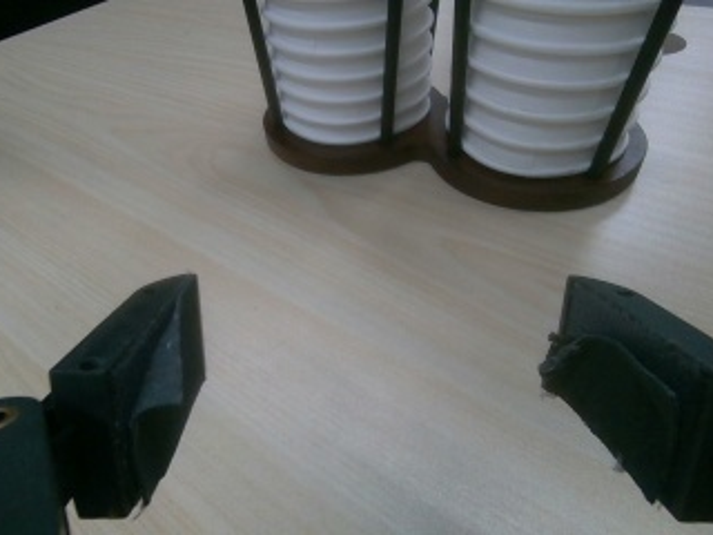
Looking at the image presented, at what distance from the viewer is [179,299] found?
0.281 feet

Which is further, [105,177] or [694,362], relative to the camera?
[105,177]

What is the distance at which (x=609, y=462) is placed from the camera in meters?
0.15

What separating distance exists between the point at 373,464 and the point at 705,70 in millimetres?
330

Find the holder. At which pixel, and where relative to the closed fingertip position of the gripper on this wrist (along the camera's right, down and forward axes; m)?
(531, 186), offset (0.076, -0.044, 0.113)

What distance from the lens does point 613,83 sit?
0.20 meters

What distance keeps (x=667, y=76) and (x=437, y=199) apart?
0.19 meters

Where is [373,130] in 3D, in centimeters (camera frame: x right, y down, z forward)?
(0.8, -7.2, 25.4)

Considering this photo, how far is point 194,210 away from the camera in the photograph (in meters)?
0.25

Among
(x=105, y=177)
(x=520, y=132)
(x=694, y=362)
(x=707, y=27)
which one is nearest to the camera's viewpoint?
(x=694, y=362)

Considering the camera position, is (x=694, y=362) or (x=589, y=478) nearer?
(x=694, y=362)

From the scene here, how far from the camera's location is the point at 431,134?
0.26m

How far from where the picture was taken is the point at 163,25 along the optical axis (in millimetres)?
469

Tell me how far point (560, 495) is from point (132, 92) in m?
0.38

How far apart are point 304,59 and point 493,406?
0.578 ft

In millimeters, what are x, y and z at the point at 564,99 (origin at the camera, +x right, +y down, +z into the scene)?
(85, -69, 201)

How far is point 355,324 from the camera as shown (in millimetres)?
191

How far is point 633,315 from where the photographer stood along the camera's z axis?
80mm
